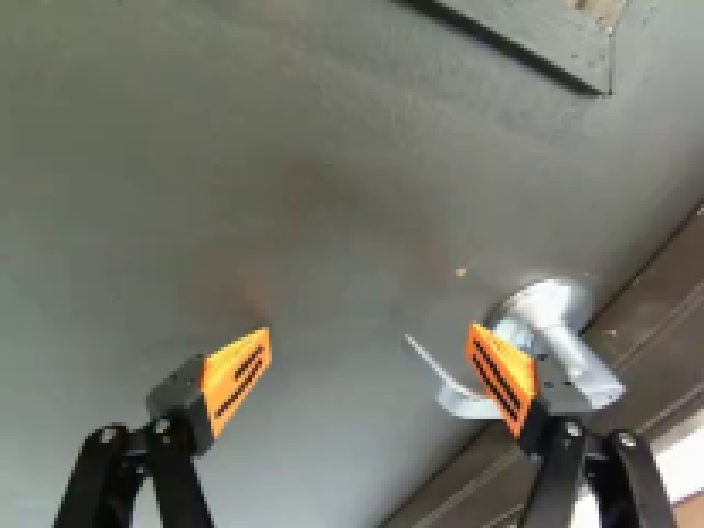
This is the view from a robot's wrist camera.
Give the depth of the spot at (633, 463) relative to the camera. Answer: Estimated at 9.0 cm.
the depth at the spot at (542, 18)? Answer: Estimated at 10.0 cm.
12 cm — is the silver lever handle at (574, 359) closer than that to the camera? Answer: no
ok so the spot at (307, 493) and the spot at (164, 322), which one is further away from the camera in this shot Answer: It's the spot at (307, 493).
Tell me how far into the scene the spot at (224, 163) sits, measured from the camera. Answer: Maybe 11.7 cm.
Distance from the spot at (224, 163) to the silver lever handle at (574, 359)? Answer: Looks like 23.9 cm.
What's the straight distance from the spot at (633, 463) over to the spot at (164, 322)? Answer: Looks like 23.0 cm.
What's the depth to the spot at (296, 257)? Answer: It's roughly 15.0 cm from the lens.
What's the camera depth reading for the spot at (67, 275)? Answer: Somewhere near 13.0 cm.
